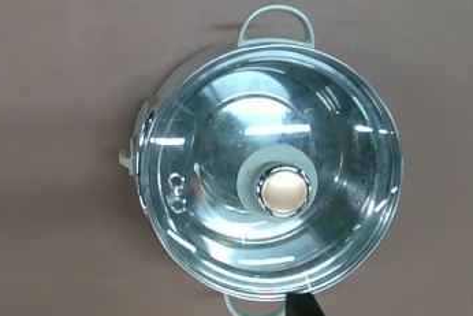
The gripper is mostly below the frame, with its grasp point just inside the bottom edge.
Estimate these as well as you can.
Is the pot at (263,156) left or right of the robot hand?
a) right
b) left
a) right
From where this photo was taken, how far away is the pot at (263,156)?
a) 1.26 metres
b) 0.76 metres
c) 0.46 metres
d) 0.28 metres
c) 0.46 metres
